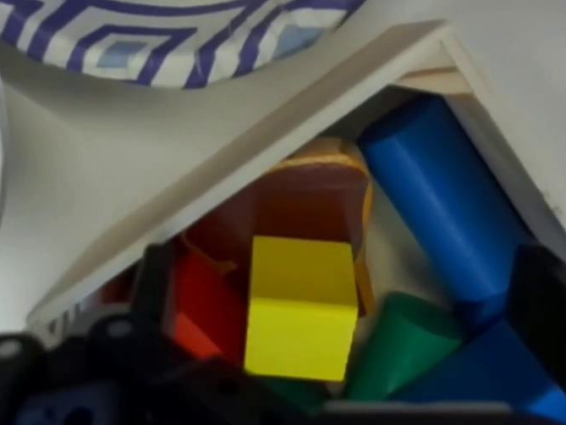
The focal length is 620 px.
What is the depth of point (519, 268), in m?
0.16
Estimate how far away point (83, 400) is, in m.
0.11
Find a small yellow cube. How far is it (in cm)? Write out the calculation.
Position in the image: (304, 289)
Edges: (297, 377), (308, 240)
Size in the image = √((308 − 297)² + (377 − 240)²) = 137 px
Actual size ≈ 4.0 cm
Depth = focal length × actual size / size in the image = 620 × 4.0 / 137 = 18.1 cm
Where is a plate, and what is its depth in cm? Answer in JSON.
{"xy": [168, 10], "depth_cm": 19.5}
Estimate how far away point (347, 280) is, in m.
0.18
